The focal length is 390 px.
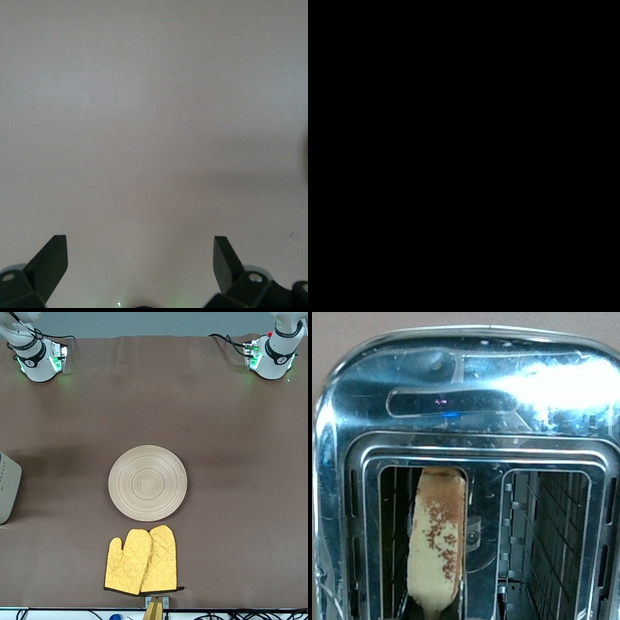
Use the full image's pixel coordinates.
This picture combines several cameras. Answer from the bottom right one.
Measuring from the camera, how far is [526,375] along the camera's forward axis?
0.152m

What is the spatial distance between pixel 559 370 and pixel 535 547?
7.76 inches

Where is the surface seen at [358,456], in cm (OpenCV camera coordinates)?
(-4.5, -0.4, 16.0)

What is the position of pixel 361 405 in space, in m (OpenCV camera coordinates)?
(-0.042, -0.024, 0.154)

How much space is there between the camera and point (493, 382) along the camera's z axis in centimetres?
15.3

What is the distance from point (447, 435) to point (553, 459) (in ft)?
0.147

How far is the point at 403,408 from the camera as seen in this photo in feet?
0.505

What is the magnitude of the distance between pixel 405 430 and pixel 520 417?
47 mm

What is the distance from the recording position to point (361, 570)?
17.6 centimetres

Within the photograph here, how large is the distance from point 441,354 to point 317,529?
3.68 inches

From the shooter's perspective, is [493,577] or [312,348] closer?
[493,577]

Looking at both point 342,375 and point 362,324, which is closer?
point 342,375

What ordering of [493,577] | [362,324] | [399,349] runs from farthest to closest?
1. [362,324]
2. [493,577]
3. [399,349]

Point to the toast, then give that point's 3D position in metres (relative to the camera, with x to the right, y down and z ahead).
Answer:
[436, 550], at (-0.010, 0.029, 0.136)

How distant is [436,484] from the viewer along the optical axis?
15.3 cm

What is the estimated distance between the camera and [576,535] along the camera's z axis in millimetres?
185

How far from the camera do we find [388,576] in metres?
0.183

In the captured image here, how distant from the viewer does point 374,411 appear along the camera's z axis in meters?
0.155
